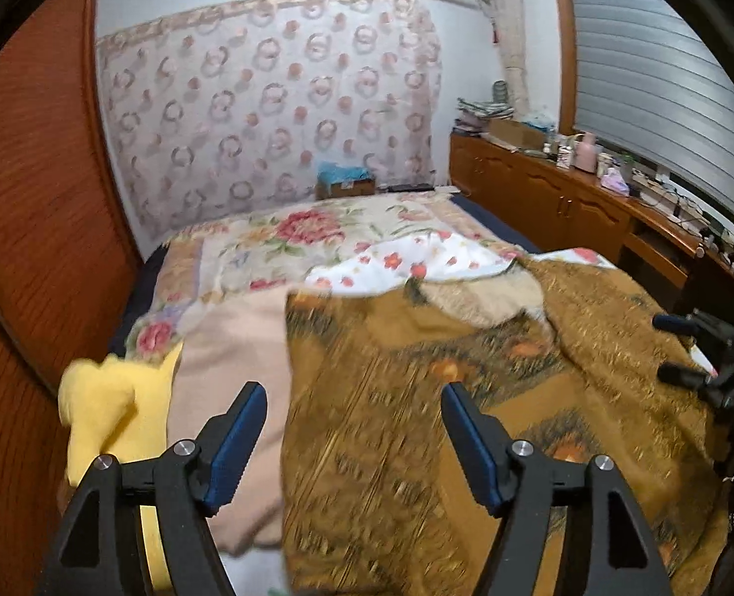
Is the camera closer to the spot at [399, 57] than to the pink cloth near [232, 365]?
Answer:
No.
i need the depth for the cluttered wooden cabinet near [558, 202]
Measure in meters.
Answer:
1.28 meters.
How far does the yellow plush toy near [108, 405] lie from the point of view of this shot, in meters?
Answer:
0.28 meters.
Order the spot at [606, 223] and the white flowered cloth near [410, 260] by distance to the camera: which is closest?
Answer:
The white flowered cloth near [410, 260].
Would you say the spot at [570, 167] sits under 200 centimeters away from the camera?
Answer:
Yes.
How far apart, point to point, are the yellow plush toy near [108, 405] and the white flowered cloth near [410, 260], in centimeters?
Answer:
76 centimeters.
